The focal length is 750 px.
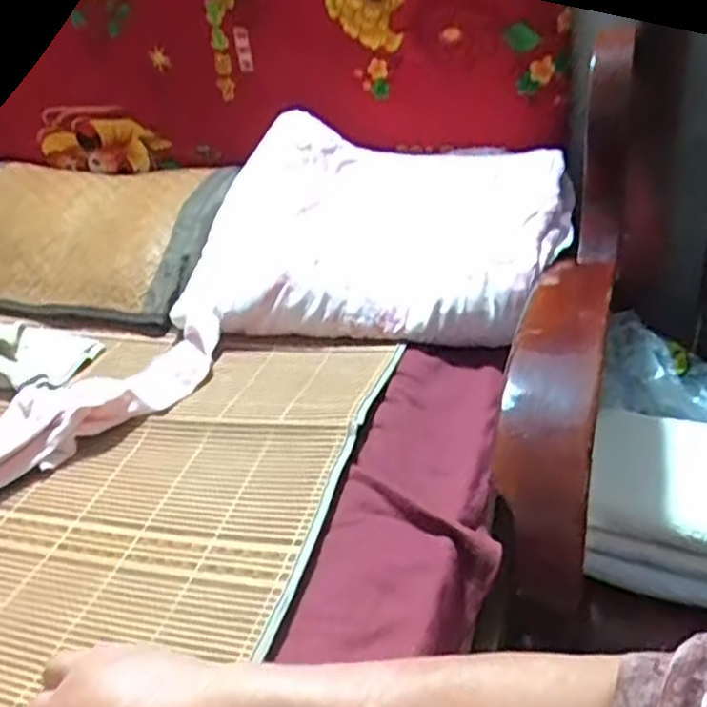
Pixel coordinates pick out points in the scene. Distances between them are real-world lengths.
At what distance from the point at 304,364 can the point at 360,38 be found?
1.653ft

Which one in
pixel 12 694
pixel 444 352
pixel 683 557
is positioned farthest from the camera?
pixel 444 352

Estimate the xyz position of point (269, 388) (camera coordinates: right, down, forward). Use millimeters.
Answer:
(-88, 36, 783)

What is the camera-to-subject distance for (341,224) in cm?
91.2

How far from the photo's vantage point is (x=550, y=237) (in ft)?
2.78

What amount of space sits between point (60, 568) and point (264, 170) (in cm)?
61.9

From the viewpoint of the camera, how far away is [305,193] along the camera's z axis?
96.8cm

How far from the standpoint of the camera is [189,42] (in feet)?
3.69

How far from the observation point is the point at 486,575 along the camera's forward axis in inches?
23.62

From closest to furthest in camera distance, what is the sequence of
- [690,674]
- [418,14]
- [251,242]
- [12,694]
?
[690,674] < [12,694] < [251,242] < [418,14]

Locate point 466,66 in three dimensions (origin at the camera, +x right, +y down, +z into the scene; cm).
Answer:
(15.9, -40.4, 105.3)

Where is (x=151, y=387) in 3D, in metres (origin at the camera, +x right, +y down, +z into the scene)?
(-0.215, 0.036, 0.800)

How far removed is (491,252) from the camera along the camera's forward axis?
31.58 inches

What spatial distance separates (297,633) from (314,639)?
13 millimetres

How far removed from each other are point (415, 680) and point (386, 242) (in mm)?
580

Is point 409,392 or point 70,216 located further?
point 70,216

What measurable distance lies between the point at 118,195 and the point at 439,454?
0.69 metres

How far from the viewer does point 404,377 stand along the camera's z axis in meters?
0.77

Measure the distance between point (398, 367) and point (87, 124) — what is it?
2.561ft

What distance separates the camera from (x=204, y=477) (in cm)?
67.3

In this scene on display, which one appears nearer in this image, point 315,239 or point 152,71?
point 315,239

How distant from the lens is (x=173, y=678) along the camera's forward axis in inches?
16.07

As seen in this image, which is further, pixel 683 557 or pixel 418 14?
pixel 418 14
